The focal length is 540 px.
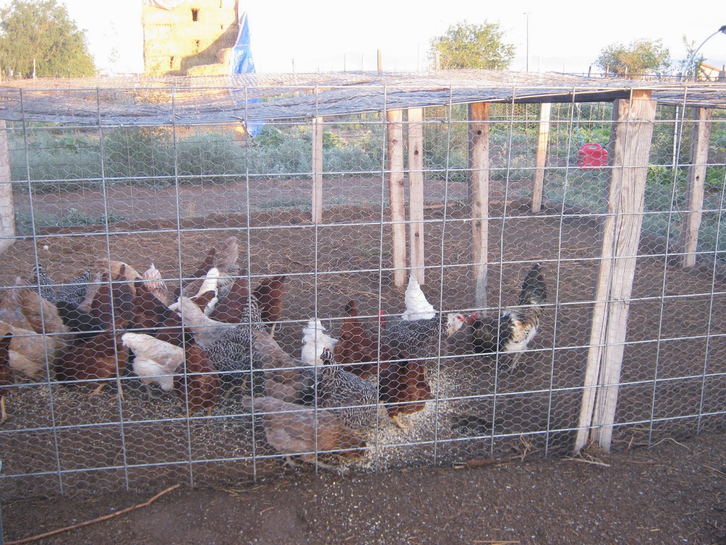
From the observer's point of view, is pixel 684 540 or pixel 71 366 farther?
pixel 71 366

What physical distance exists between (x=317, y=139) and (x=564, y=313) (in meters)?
3.76

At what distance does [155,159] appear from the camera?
28.1ft

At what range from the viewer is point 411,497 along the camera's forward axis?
109 inches

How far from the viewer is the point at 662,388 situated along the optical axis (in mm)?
3781

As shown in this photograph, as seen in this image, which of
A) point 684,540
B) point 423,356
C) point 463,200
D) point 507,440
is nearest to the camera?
point 684,540

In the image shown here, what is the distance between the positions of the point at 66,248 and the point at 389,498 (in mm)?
5514

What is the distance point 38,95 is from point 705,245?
7.19 metres

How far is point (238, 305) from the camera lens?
4.27m

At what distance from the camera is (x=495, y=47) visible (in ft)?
52.5

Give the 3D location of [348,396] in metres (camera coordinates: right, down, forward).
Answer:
(-0.09, 0.75, 3.26)

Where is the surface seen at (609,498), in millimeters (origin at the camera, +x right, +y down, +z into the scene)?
(1264, 1161, 2750)

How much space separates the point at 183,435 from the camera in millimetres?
3322

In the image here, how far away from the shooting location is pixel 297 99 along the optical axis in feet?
12.1

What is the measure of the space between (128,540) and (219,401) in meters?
1.35

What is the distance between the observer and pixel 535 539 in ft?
8.17

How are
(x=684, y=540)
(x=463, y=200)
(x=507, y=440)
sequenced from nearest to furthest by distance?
(x=684, y=540) < (x=507, y=440) < (x=463, y=200)

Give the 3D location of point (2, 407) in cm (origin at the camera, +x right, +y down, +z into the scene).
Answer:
(-228, 85, 339)

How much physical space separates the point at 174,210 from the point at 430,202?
4112 millimetres

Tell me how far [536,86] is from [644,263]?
14.4 ft

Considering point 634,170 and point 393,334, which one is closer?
point 634,170

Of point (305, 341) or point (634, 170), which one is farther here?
point (305, 341)

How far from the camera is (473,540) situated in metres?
2.48
